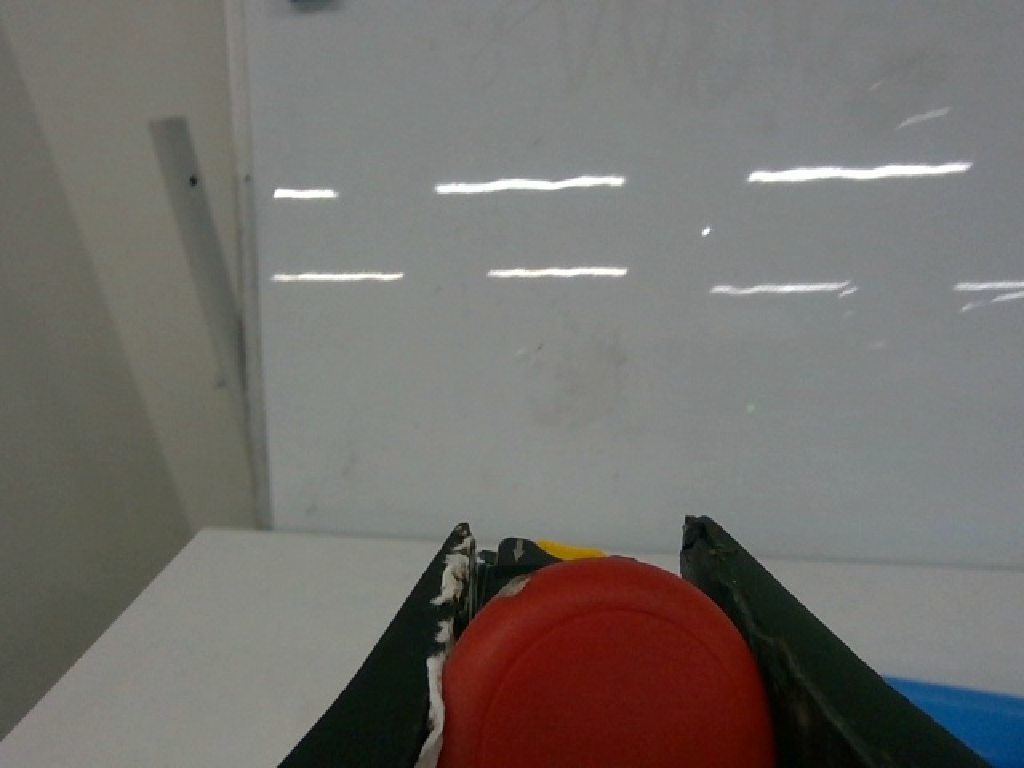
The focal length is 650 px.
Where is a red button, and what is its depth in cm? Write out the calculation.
Pixel: (610, 664)
Edge pixels: (448, 663), (754, 663)
Size in pixels = 754 - 448 = 306 px
Physical size ≈ 3.4 cm
Distance from the camera = focal length × physical size / size in pixels = 650 × 3.4 / 306 = 7.2 cm
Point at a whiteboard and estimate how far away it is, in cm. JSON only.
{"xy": [613, 268], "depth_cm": 56.7}
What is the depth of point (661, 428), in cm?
58.2
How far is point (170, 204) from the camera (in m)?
0.582
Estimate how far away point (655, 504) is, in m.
0.596
